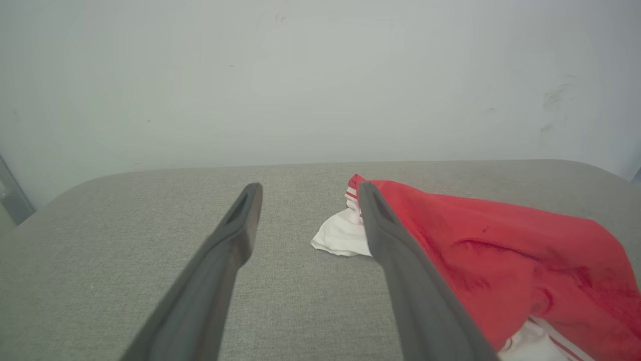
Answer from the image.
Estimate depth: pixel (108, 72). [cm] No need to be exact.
50
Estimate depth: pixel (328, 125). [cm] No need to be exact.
61
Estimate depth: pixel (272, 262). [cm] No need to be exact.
26
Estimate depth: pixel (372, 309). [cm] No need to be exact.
21
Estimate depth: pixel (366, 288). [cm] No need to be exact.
23
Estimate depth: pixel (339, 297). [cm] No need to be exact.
22
